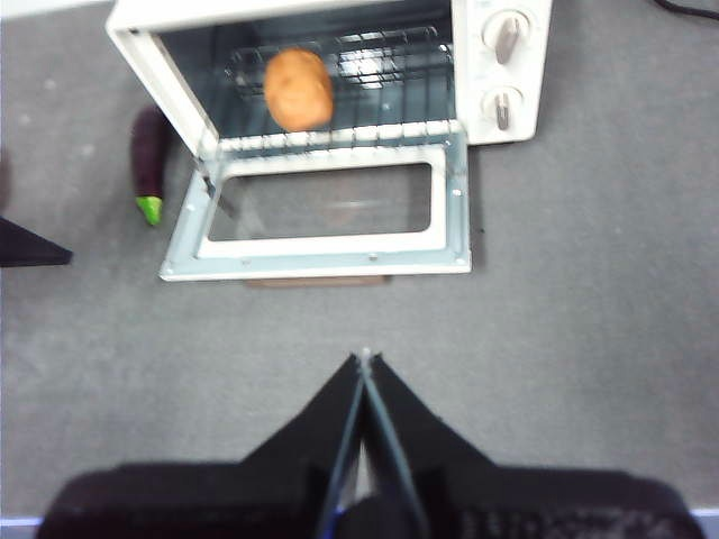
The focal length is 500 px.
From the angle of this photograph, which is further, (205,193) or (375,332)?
(205,193)

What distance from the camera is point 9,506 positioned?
439 mm

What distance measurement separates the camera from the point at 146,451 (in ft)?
1.46

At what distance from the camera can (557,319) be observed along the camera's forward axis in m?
0.44

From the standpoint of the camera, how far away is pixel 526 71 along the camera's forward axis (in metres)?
0.43

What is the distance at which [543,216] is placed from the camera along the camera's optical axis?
0.49m

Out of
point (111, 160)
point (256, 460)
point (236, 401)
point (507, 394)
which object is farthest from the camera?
point (111, 160)

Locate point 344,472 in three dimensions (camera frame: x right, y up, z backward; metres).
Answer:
(-0.004, -0.037, -0.091)

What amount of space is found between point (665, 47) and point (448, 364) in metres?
0.45

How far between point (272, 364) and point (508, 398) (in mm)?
210

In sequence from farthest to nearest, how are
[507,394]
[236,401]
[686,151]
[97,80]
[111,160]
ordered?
[97,80], [111,160], [686,151], [236,401], [507,394]

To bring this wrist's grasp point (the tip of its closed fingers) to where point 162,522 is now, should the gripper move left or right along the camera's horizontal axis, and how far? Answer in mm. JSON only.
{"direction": "left", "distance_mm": 21}

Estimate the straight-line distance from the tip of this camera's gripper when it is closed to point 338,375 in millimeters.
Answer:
20

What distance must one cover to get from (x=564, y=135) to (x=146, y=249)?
1.521 ft

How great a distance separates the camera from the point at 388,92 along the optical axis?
56.6 centimetres

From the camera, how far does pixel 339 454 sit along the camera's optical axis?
84 mm

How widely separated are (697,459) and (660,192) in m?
0.24

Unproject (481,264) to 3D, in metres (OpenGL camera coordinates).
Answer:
(0.107, 0.003, -0.480)

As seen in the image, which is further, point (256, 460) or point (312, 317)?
point (312, 317)

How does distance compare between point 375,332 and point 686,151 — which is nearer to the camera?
point 375,332

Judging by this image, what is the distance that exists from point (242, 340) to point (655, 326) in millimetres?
365

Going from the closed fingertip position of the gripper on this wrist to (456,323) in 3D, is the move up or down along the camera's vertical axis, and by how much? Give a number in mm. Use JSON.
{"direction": "down", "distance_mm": 25}

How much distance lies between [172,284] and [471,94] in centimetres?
35.0

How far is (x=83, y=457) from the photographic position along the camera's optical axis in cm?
45.0

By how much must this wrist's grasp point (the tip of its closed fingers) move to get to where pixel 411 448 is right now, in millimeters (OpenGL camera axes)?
(7, -4, 49)

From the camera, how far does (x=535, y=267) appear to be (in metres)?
0.47

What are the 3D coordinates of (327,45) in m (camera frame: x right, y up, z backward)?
(-0.046, 0.250, -0.571)
